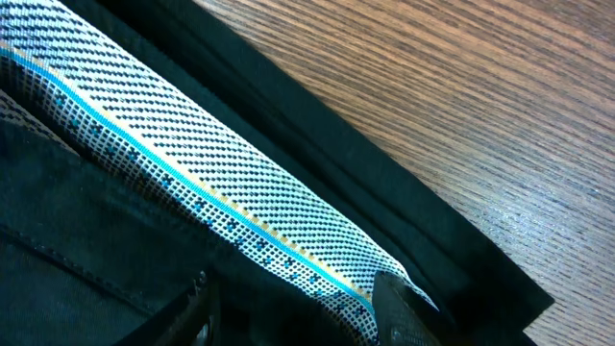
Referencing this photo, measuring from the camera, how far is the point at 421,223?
97 mm

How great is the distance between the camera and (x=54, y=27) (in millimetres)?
85

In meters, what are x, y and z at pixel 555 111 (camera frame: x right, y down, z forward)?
(0.076, -0.018, 0.093)

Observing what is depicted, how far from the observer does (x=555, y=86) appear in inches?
3.60

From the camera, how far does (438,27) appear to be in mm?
89

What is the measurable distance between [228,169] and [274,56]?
3.6 cm

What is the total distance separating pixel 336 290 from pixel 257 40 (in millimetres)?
81

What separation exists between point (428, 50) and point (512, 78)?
0.087 feet

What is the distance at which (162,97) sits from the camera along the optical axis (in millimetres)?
88

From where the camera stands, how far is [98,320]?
106 millimetres

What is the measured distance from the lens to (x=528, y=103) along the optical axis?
3.65 inches

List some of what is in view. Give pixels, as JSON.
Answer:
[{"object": "white-and-blue patterned band", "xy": [240, 211]}]

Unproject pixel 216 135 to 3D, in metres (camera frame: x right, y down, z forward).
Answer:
(-0.025, -0.011, 0.090)

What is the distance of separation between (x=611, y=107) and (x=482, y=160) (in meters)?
0.039

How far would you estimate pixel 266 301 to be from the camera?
0.334 ft
